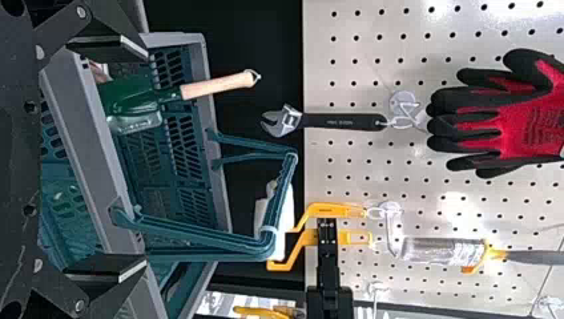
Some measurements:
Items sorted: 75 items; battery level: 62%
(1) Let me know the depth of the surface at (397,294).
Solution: 53.5 cm.
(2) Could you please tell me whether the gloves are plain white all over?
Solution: No, the gloves are red and black.
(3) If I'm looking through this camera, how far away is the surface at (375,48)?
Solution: 37.2 cm.
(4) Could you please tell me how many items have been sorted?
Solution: 75 items
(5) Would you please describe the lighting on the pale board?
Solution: Bright, with some glare.
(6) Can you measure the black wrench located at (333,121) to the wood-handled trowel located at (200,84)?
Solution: 16.5 cm.
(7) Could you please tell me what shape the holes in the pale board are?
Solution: The holes in the board are small and round.
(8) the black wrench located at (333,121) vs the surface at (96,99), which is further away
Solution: The black wrench located at (333,121).
